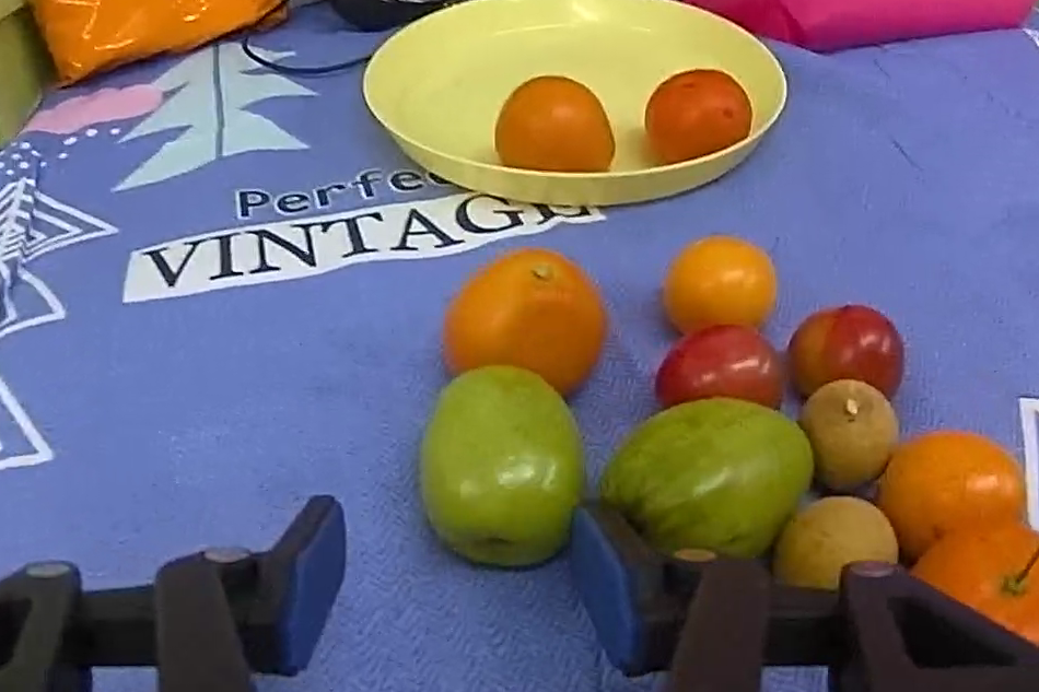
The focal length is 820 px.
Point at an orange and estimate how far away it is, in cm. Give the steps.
Position in the image: (525, 312)
Edge pixels: (452, 302), (604, 331)
Size in the image = sqrt((604 - 452)^2 + (331 - 302)^2) = 155 px
Real size ≈ 3.9 cm
Distance from the camera = focal length * real size / size in the image = 820 * 3.9 / 155 = 20.6 cm
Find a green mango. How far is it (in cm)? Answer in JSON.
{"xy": [501, 449], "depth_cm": 15.8}
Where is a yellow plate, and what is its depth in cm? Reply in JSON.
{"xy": [440, 80], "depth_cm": 37.1}
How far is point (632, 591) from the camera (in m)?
0.106
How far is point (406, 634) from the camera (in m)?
0.163
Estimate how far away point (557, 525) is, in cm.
15.8
